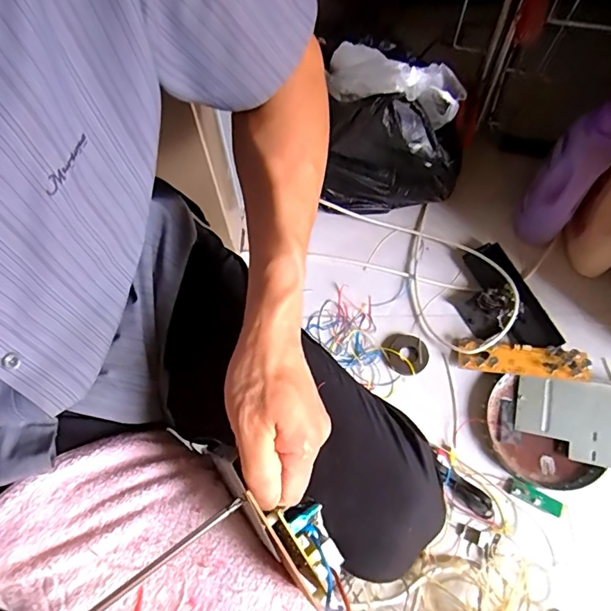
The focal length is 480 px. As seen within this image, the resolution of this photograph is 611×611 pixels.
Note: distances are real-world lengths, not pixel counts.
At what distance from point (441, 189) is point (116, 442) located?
66.9 centimetres

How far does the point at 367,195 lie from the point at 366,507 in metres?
0.625

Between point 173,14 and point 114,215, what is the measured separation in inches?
4.70

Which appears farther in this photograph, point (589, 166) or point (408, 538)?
point (589, 166)

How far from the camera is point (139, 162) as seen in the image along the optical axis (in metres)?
0.289

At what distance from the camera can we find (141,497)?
1.198ft

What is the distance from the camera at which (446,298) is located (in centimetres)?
86.9

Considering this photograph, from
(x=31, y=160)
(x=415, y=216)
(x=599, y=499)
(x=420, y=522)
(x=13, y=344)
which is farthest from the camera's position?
(x=415, y=216)

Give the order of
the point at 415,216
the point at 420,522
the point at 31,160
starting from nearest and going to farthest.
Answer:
the point at 31,160 → the point at 420,522 → the point at 415,216

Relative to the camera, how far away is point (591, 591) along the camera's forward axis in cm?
69.6

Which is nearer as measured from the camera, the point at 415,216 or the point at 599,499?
the point at 599,499

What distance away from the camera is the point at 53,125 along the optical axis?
0.746ft

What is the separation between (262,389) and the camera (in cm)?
31.2

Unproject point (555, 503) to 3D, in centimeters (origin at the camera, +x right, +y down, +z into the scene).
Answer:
(38.5, 30.4, 73.2)

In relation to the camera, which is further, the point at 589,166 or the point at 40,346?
the point at 589,166

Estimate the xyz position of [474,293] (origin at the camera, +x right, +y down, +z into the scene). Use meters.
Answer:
(0.305, -0.022, 0.858)

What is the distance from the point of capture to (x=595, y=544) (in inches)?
28.21

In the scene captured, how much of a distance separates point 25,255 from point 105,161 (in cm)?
6.8

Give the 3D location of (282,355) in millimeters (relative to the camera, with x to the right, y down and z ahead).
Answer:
(-16, 34, 325)

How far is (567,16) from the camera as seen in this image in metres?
0.751

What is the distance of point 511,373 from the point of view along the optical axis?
0.788m

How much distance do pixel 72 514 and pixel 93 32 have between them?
1.015 ft

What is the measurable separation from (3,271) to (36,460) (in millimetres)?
159
